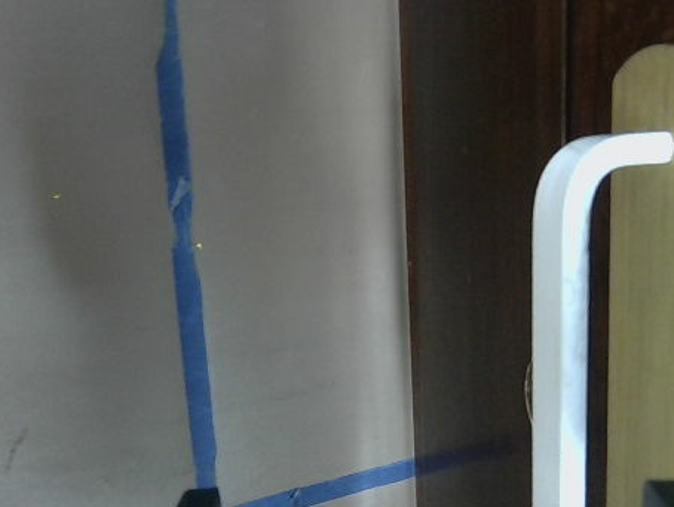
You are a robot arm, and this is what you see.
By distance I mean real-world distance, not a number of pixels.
How far would I have to move to get from point [411, 359] to point [395, 176] in a straight line? Answer: Going straight from point [411, 359] to point [395, 176] covers 87 mm.
Give me the range from the camera to point [579, 491]. Answer: The range from the camera to point [579, 491] is 166 mm.
At what distance from the camera does point [52, 72] appear? Answer: Looking through the camera, point [52, 72] is about 258 mm away.
point [495, 348] or point [395, 176] nearer to camera Answer: Of point [495, 348] and point [395, 176], the one in front from the camera's view is point [495, 348].
In this picture, how far from the camera is point [411, 359]? Answer: Along the camera's viewing axis, point [411, 359] is 326 mm out.
